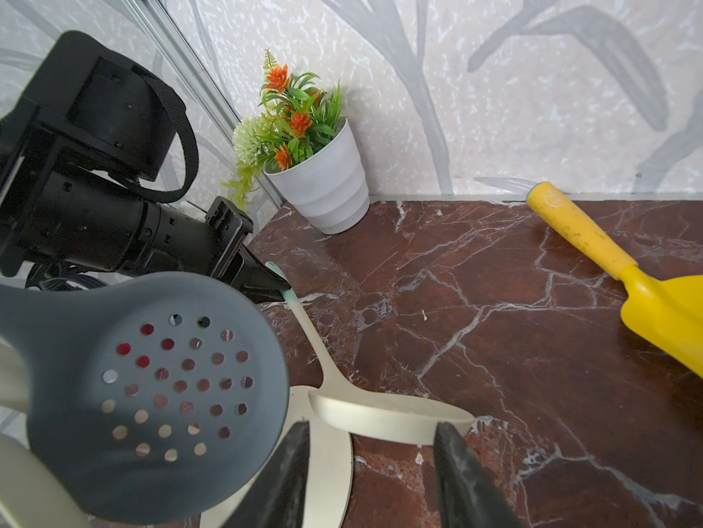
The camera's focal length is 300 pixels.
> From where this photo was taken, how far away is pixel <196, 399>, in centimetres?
~14.9 centimetres
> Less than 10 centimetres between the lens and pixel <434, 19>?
nope
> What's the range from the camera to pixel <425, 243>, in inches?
~13.4 inches
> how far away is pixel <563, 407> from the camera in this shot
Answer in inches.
~7.1 inches
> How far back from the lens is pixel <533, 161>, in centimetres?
~31.2 centimetres
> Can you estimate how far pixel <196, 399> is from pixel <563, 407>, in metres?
~0.216 metres
